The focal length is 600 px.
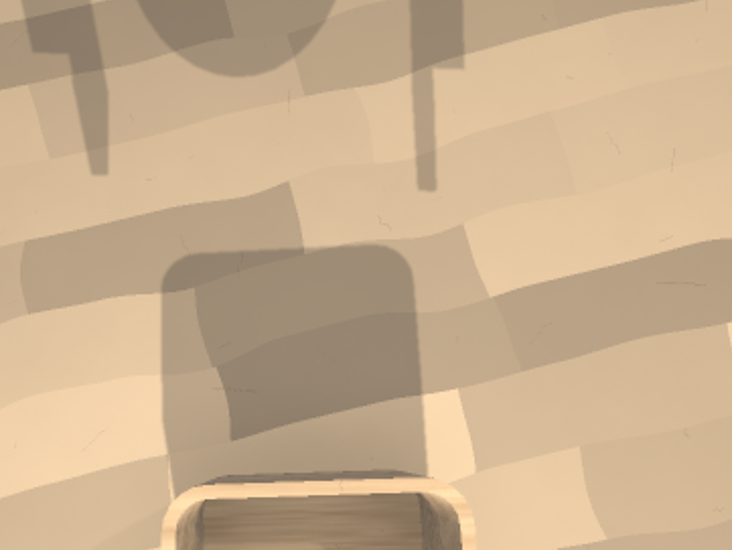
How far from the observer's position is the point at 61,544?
8.09 inches

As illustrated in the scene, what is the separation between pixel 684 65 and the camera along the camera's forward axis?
0.967 feet

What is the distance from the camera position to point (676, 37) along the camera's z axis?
11.75 inches

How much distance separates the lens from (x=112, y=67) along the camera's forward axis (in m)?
0.265

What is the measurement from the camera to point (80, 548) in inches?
8.12

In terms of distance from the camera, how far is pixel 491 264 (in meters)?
0.260

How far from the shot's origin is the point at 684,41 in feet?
0.978
